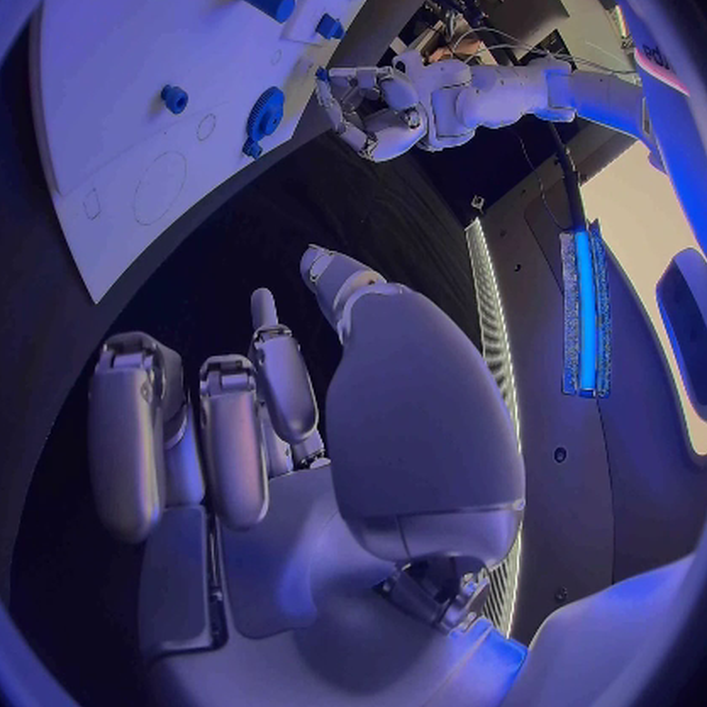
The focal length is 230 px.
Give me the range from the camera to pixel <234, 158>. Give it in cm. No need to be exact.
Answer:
22 cm
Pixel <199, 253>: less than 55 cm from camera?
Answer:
Yep
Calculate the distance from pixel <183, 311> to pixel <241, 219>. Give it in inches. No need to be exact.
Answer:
7 in
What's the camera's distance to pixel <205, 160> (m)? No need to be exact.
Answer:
0.17 m
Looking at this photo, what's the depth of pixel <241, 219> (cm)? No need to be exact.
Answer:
34 cm
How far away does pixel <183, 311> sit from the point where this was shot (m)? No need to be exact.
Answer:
0.26 m
